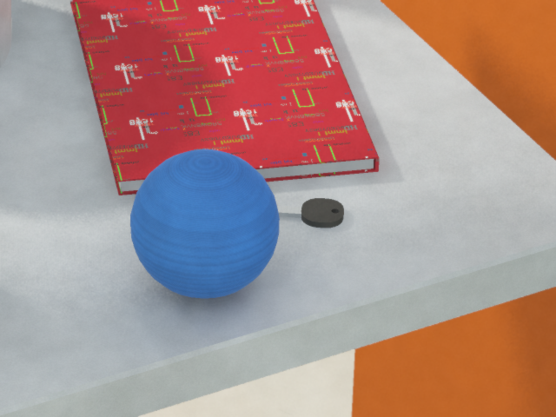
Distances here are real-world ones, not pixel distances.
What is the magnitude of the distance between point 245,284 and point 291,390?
1.400 metres

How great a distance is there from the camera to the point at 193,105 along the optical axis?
1.324 metres

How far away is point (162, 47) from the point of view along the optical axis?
1.374 m

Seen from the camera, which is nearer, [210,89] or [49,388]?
[49,388]

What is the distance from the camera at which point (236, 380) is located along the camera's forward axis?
3.884 feet

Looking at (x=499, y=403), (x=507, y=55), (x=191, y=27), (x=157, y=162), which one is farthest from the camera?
(x=499, y=403)

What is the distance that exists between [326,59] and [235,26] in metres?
0.062

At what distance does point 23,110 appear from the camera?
52.52 inches

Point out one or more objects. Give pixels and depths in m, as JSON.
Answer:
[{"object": "key", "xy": [316, 212], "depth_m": 1.254}]

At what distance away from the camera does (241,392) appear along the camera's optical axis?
2.564 meters

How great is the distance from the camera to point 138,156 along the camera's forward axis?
4.205 ft

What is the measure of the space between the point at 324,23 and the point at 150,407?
338 millimetres

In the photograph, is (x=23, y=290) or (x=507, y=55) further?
(x=507, y=55)

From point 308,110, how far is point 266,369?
0.620 feet

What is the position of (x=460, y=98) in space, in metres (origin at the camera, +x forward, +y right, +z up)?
(1.355, 0.102, 0.061)

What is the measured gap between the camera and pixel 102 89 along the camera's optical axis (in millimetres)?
1335

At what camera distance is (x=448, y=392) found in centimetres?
221.5

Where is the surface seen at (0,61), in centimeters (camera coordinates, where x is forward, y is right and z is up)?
(136.9, -15.7, 8.3)
